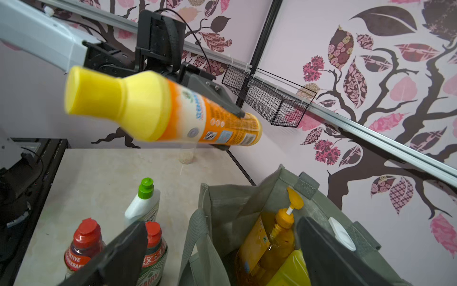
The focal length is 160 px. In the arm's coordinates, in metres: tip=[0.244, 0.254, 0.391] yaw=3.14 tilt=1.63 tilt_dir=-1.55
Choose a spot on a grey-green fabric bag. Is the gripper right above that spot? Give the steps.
Grey-green fabric bag: pixel (230, 205)
Spot straight below the gripper: below the image
Gap right in the image ≈ 0.070 m
Gap up in the image ≈ 0.181 m
Image right, in the arm's axes = (cos(yaw), sin(yaw)) = (cos(3.14), sin(3.14)) = (-1.000, 0.002)
Image up, in the arm's axes = (-sin(yaw), cos(yaw)) = (-0.002, -1.000)
Move = gap right × image right + gap up × image up = 0.070 × (-1.000, 0.002) + 0.181 × (-0.002, -1.000) = (-0.070, -0.181) m
Target = tip + move = (0.244, 0.254) + (-0.070, -0.181) = (0.174, 0.073) m
Length of the move = √((-0.070)² + (-0.181)²) = 0.194 m
Lined up (within 0.02 m)? 0.194 ≥ 0.02, so no
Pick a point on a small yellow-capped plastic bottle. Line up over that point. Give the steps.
Small yellow-capped plastic bottle: pixel (156, 109)
Spot straight below the gripper: below the image
Gap right in the image ≈ -0.065 m
Gap up in the image ≈ 0.045 m
Image right, in the arm's axes = (cos(yaw), sin(yaw)) = (cos(3.14), sin(3.14)) = (-1.000, 0.002)
Image up, in the arm's axes = (-sin(yaw), cos(yaw)) = (-0.002, -1.000)
Move = gap right × image right + gap up × image up = -0.065 × (-1.000, 0.002) + 0.045 × (-0.002, -1.000) = (0.065, -0.045) m
Target = tip + move = (0.244, 0.254) + (0.065, -0.045) = (0.309, 0.209) m
Length of the move = √(0.065² + (-0.045)²) = 0.079 m
Lined up before the move (within 0.02 m)? 0.079 ≥ 0.02, so no
